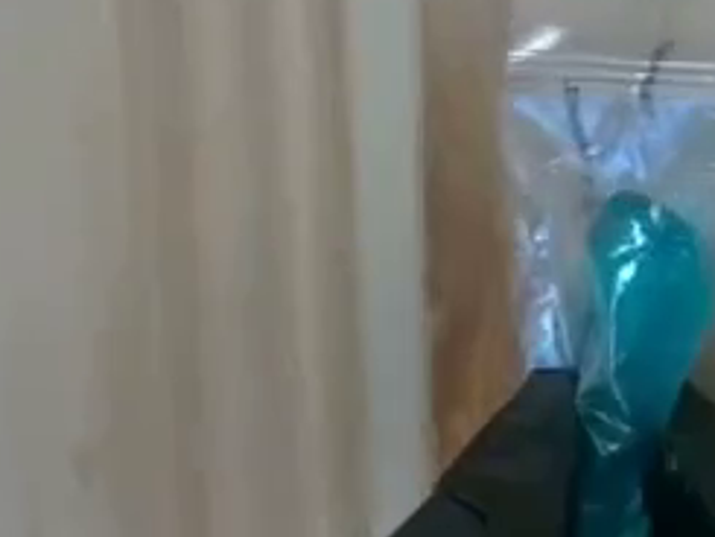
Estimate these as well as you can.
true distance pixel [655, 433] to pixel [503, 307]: 31 millimetres
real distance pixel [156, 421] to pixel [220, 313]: 16 millimetres
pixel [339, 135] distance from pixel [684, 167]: 42 millimetres
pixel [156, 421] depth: 125 millimetres
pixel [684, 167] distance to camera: 102 millimetres
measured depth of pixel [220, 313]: 123 millimetres
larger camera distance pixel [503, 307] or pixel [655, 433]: pixel [503, 307]
